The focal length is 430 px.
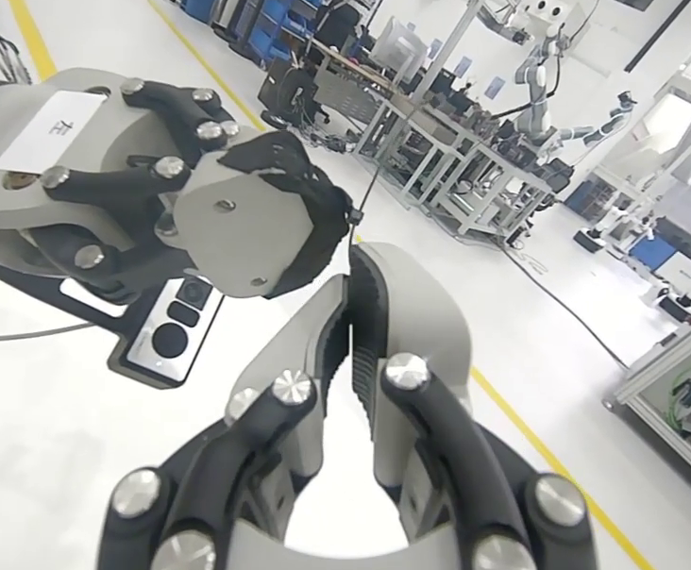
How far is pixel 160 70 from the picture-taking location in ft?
10.30

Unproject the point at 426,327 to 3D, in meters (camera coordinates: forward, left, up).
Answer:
(0.100, -0.019, -0.010)

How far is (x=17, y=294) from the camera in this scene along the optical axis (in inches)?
16.21

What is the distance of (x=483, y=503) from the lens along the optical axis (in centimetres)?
6.5

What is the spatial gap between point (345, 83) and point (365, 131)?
1.665ft

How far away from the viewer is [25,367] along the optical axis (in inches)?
14.47

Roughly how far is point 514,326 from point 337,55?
283.7 cm

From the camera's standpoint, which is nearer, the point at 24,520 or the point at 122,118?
the point at 122,118

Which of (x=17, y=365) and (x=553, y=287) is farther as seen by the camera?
(x=553, y=287)

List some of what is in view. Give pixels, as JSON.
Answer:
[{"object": "zip tie", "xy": [373, 180]}]

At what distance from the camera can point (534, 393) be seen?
2438 millimetres

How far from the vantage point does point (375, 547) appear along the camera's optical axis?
0.43 meters

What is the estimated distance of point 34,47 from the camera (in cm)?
233.4

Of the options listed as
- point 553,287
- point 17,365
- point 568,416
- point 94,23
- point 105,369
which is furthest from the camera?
point 553,287

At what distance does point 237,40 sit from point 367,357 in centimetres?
574.1

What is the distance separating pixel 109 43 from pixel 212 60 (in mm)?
1281

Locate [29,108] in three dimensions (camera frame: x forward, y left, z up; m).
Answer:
(0.136, 0.103, 0.058)

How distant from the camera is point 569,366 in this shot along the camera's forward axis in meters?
3.08
